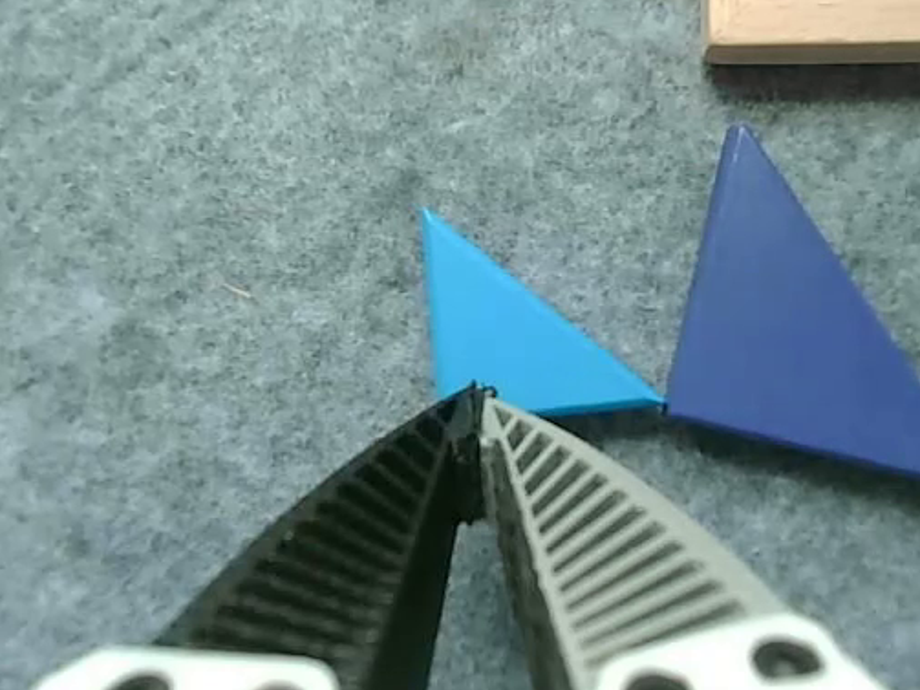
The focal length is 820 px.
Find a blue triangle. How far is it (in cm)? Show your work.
Position in the image: (787, 359)
Edges: (697, 420), (868, 304)
Apparent size = sqrt((868 - 697)^2 + (420 - 304)^2) = 207 px
Real size: about 3.0 cm
Depth = focal length * real size / apparent size = 820 * 3.0 / 207 = 11.9 cm
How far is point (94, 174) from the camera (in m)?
0.142
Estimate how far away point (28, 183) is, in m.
0.143
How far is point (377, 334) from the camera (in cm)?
13.7
